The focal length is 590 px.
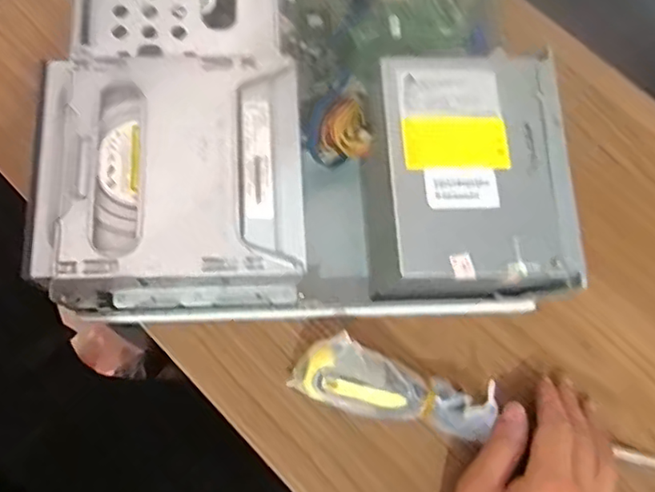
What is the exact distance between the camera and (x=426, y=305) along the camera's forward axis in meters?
0.424

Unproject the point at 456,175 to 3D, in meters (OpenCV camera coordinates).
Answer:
(0.078, -0.044, 0.378)

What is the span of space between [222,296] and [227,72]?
143 mm

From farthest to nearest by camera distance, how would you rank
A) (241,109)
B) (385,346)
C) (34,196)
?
(385,346) → (241,109) → (34,196)

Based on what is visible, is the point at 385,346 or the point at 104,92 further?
the point at 385,346

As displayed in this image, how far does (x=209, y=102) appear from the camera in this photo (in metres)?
0.362

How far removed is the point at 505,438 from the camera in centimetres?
39.8

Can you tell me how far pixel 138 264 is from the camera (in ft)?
1.093

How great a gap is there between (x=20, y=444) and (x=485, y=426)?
1.223ft

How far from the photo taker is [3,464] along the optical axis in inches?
18.63

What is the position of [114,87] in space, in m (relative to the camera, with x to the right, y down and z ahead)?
(-0.135, -0.101, 0.358)

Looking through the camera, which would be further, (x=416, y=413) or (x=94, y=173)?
(x=416, y=413)

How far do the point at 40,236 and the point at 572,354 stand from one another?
1.242ft

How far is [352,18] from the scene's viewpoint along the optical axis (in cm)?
48.1

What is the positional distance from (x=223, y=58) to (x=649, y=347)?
361 millimetres

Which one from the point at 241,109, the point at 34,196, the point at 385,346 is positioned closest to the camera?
the point at 34,196

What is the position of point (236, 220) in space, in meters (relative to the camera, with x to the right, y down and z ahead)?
(-0.055, -0.015, 0.350)

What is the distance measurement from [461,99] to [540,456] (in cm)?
22.2

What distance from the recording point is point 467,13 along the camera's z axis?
0.496m

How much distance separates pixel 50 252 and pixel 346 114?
216 millimetres

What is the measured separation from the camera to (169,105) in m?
0.358

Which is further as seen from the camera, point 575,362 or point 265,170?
point 575,362

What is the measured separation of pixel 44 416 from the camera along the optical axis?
505 mm
